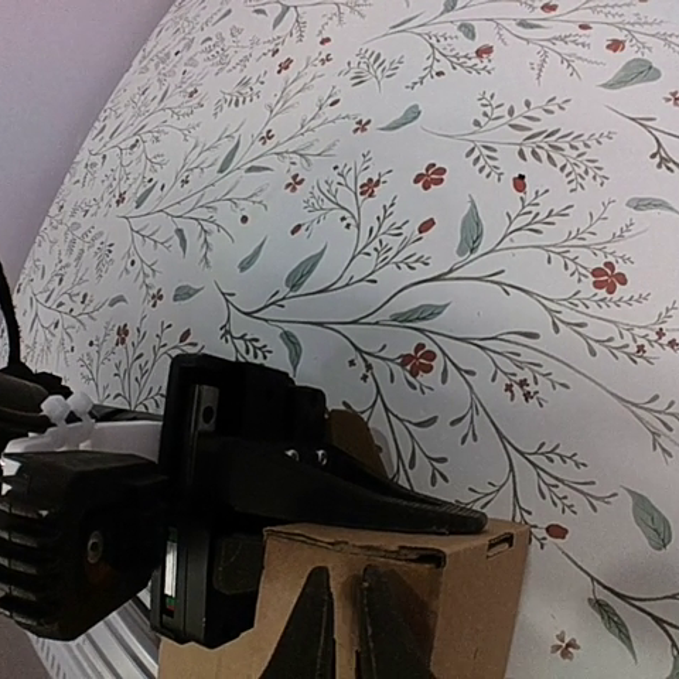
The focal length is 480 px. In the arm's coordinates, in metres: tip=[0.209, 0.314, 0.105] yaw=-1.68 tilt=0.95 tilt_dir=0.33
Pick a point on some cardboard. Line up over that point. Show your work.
Cardboard: pixel (463, 580)
Where the gripper would land: (342, 585)
Gap right in the picture: about 0.019 m
Gap up in the picture: about -0.002 m
Picture right, in the arm's axes = (cos(yaw), sin(yaw)) = (cos(-1.68), sin(-1.68)) = (-0.109, -0.994)
Picture up, in the arm's axes = (-sin(yaw), cos(yaw)) = (0.994, -0.109)
Move = gap right * picture right + gap up * picture up = 0.019 * (-0.109, -0.994) + (-0.002) * (0.994, -0.109) = (-0.004, -0.019) m
Goal = tip + move = (0.209, 0.314) + (-0.004, -0.019) = (0.205, 0.295) m
Distance to move = sqrt((-0.004)^2 + (-0.019)^2) = 0.019 m
Lined up before moving (within 0.02 m)? 0.019 < 0.02, so yes
